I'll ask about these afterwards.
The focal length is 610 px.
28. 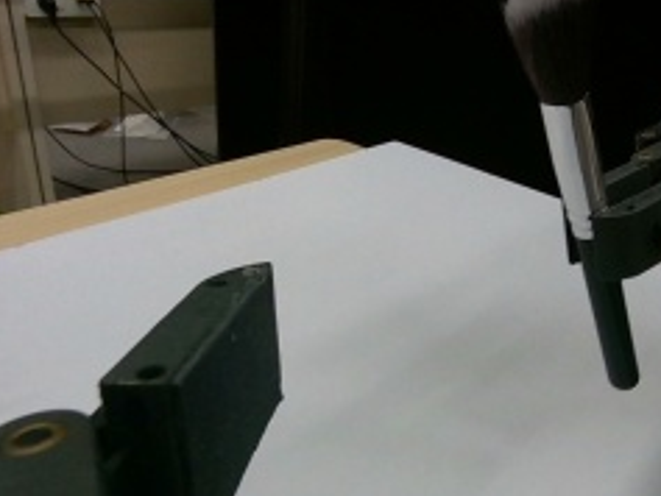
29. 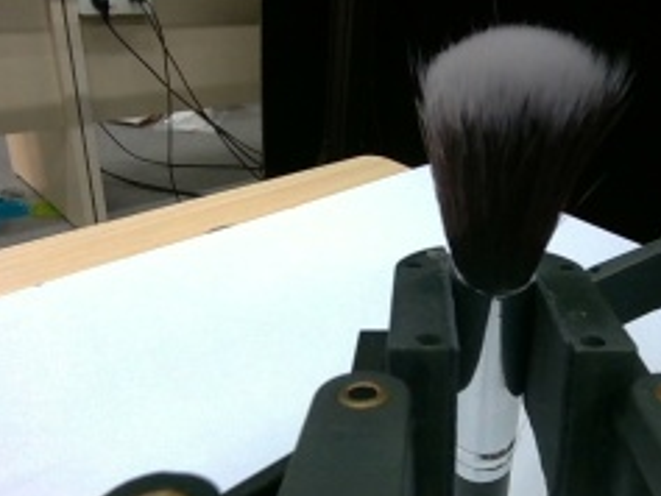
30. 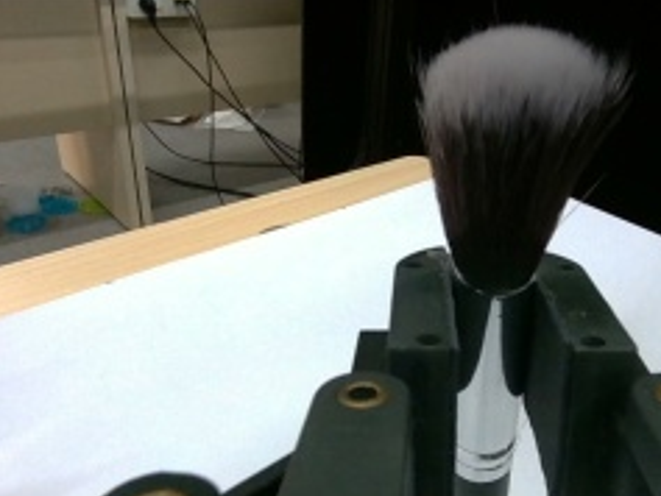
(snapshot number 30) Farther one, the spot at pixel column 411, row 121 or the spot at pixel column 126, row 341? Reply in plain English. That would be the spot at pixel column 411, row 121.
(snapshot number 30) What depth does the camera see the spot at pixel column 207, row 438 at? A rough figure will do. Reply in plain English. Looks like 12 inches.
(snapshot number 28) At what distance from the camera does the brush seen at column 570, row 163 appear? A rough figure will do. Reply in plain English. Approximately 7 inches.
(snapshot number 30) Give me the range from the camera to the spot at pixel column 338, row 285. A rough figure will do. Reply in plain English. Somewhere near 17 inches.
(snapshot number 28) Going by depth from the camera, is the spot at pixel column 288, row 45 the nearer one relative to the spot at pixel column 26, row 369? no
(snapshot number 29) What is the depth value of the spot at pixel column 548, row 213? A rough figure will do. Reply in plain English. Depth: 3 inches.
